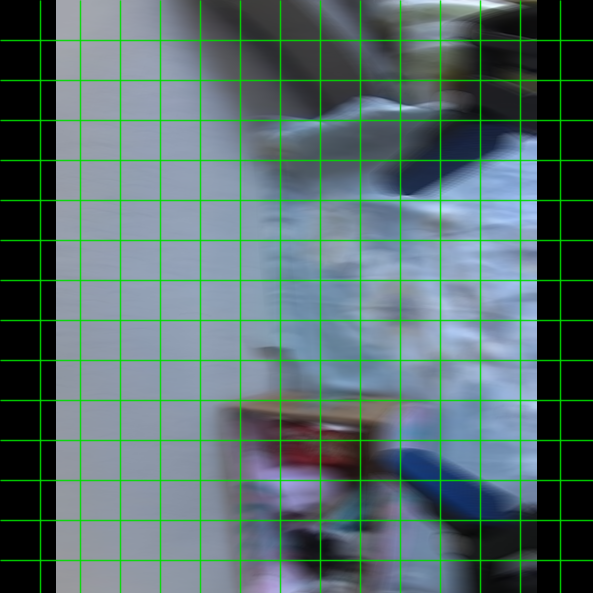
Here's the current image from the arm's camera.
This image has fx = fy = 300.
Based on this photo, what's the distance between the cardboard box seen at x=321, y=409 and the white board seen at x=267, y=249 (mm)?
199

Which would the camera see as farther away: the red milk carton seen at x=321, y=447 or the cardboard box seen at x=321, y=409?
red milk carton

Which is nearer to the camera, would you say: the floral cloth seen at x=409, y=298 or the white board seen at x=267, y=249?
floral cloth

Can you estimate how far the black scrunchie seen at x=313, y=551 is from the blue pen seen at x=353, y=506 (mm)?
72

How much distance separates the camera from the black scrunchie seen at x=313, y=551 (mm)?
225

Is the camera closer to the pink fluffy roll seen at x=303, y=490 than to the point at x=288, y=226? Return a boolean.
True

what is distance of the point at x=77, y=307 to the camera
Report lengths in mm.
180

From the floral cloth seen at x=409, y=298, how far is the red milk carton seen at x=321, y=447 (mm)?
164

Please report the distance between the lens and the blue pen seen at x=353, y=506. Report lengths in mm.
228

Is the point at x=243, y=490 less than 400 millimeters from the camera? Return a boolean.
True

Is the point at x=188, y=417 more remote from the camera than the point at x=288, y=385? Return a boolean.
False

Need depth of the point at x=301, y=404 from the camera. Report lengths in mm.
254

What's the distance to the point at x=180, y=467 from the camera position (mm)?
229

